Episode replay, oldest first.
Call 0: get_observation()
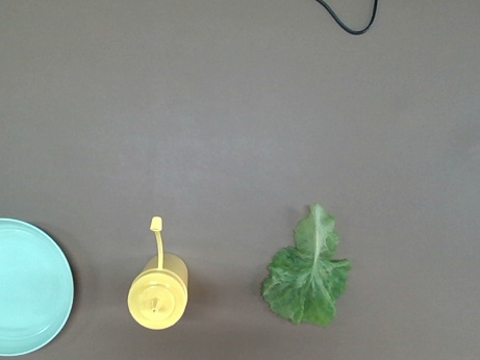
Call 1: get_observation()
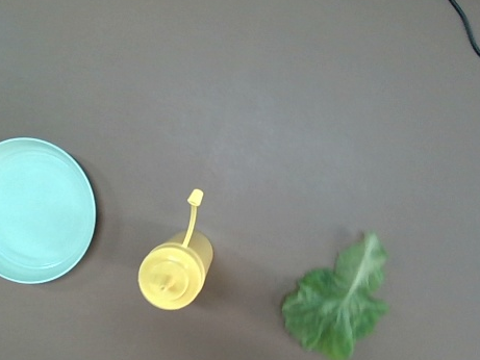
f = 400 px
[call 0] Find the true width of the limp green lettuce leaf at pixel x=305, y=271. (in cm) It's about 11 cm across.
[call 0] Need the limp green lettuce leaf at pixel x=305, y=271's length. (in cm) Best guess, 16 cm.
